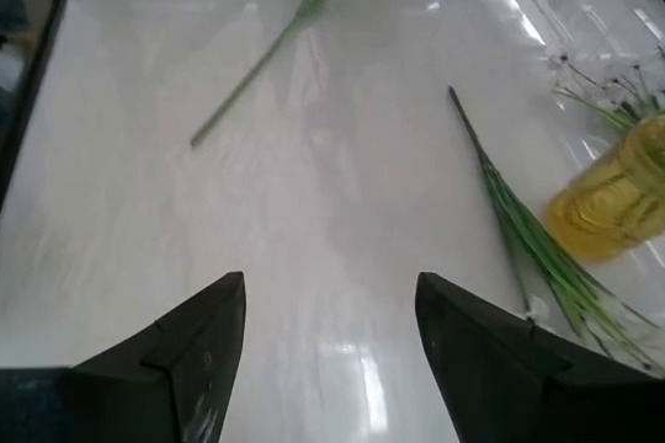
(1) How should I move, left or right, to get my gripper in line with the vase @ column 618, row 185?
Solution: Easy: right.
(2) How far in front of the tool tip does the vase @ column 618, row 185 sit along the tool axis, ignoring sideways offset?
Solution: Approximately 152 millimeters.
